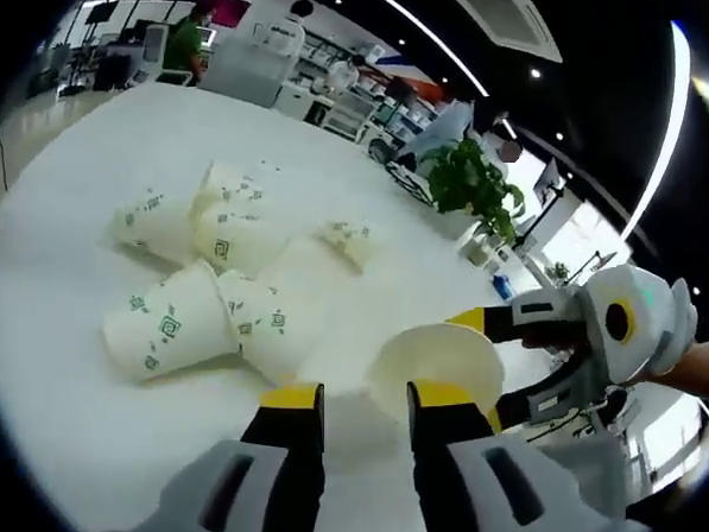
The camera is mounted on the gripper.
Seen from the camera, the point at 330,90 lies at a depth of 3.19 meters.
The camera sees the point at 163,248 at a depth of 0.17 meters.
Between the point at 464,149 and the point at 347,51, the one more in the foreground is the point at 464,149.
